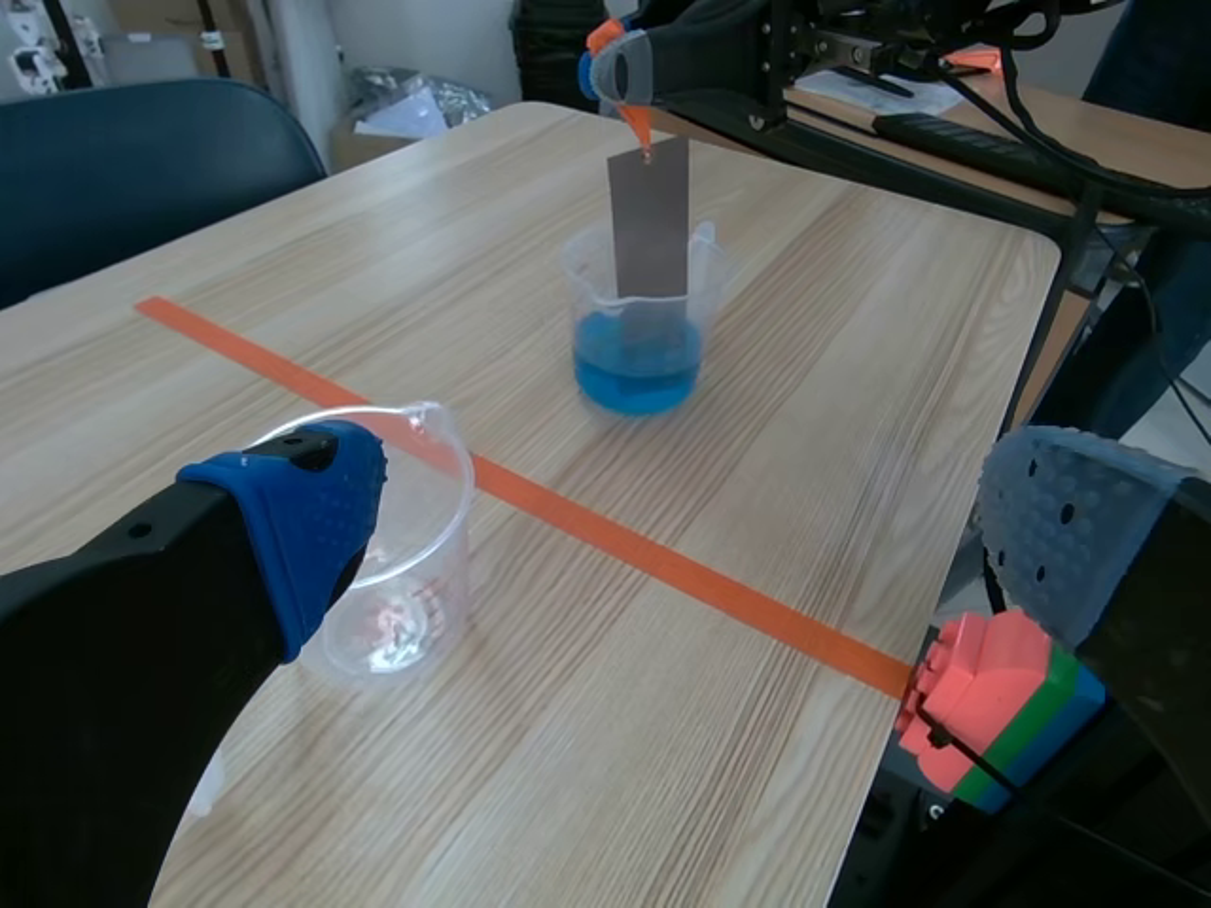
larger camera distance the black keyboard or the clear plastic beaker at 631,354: black keyboard
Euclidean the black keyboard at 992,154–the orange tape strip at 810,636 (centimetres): 60.2
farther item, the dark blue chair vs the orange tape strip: dark blue chair
